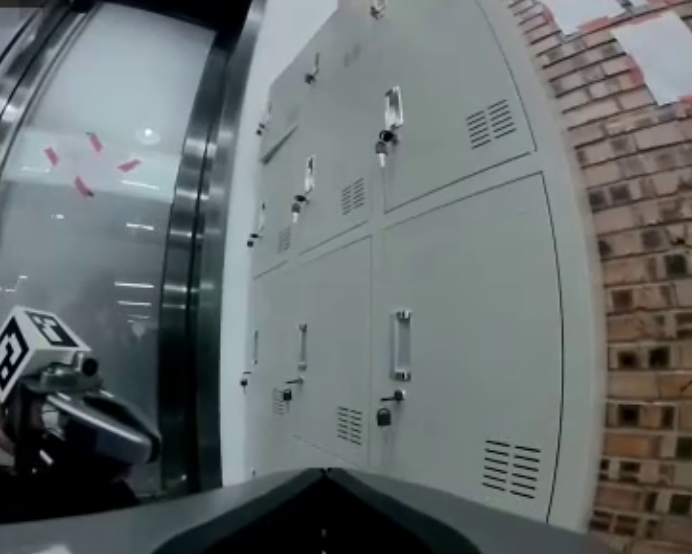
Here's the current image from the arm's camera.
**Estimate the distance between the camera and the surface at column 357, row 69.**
682 mm

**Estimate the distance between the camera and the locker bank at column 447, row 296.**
390 mm

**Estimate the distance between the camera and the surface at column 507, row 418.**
287 mm

